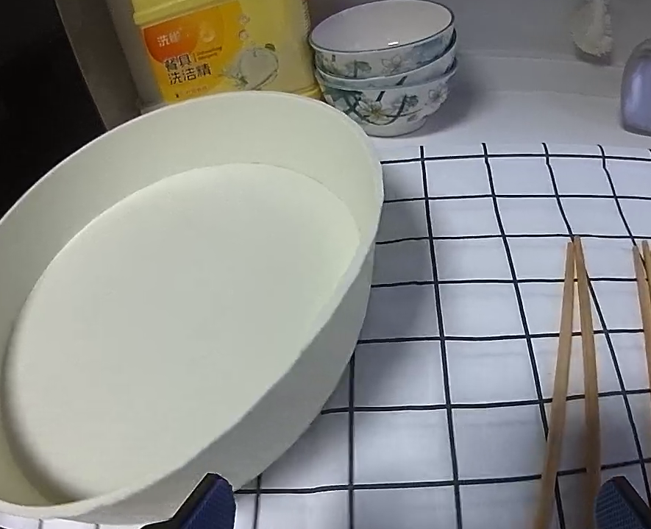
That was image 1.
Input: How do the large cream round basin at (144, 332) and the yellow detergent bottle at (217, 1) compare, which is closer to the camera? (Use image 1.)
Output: the large cream round basin
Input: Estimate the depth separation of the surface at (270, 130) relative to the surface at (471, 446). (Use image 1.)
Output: roughly 123 millimetres
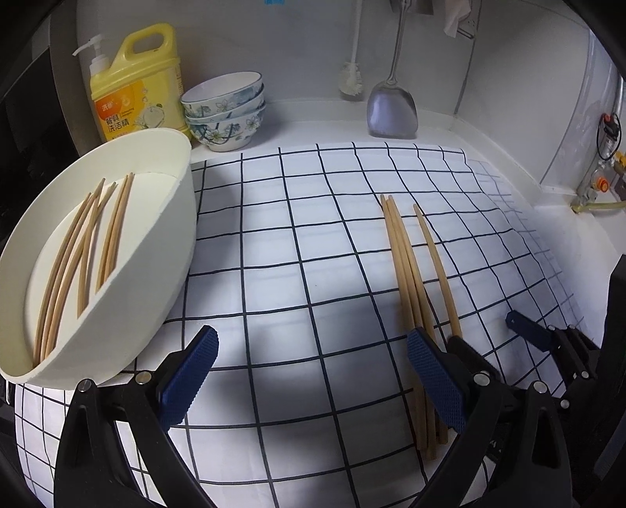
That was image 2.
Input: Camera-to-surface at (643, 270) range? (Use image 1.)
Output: roughly 234 millimetres
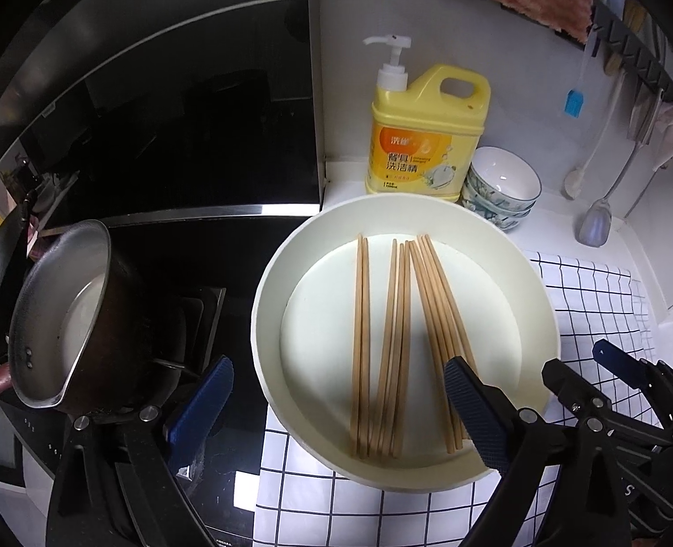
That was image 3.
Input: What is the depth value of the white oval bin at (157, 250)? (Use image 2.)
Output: roughly 114 millimetres
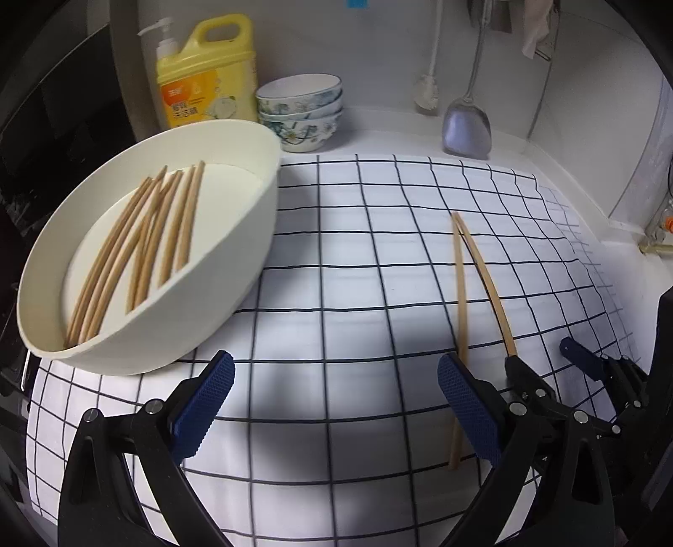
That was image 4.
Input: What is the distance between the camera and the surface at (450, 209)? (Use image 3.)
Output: roughly 288 millimetres
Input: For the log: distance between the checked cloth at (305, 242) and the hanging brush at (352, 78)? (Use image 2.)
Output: roughly 323 millimetres
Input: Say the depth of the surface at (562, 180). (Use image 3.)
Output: roughly 362 millimetres
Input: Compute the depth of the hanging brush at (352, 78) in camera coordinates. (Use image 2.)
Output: roughly 316 millimetres
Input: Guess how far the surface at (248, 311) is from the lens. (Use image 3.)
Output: roughly 302 millimetres
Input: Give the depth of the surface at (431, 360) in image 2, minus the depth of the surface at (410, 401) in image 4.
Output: -63 millimetres
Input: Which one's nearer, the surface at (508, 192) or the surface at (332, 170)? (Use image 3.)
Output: the surface at (508, 192)
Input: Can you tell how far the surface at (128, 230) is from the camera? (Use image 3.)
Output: roughly 390 millimetres
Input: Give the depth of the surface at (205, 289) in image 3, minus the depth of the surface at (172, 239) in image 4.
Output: 128 millimetres
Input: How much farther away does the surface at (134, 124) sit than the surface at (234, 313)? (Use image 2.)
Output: roughly 60 millimetres
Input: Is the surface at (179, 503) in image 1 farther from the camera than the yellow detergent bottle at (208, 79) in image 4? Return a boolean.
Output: false
